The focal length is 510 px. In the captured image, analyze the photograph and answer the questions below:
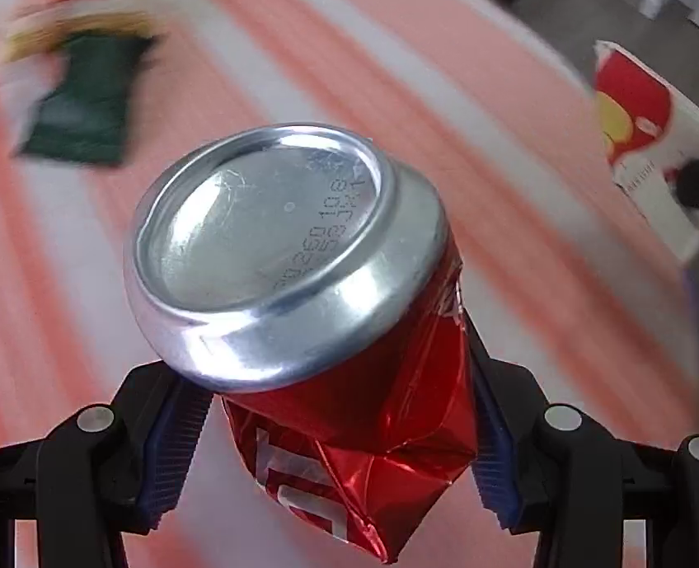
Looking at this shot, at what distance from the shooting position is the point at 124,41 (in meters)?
0.210

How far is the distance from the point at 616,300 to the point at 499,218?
6.7 cm

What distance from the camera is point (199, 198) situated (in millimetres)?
87

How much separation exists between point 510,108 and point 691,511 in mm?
247

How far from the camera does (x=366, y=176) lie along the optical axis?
82 mm

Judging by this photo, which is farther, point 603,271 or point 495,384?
point 603,271

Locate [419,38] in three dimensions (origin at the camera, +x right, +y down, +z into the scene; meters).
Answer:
(0.044, -0.148, 0.280)

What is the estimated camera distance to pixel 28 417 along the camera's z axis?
0.138 meters

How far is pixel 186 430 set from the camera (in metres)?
0.092

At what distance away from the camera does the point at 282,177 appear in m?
0.087

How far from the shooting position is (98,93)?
19.2 cm

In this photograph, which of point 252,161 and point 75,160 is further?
point 75,160

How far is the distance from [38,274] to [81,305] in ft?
0.076

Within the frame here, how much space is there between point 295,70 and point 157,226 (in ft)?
0.619

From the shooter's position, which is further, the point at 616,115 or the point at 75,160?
the point at 75,160

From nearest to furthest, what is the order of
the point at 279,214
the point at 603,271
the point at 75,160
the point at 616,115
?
the point at 279,214 < the point at 616,115 < the point at 75,160 < the point at 603,271

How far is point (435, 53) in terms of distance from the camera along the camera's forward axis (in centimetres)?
27.4

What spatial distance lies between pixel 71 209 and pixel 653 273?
265 mm

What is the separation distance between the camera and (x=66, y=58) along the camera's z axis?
199 mm

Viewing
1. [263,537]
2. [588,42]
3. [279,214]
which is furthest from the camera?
[588,42]

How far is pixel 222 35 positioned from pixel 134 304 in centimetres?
22.5

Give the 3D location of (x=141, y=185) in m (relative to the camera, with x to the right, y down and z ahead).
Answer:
(-0.085, -0.038, 0.191)

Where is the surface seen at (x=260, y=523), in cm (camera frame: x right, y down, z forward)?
(-2.6, 7.4, 13.9)
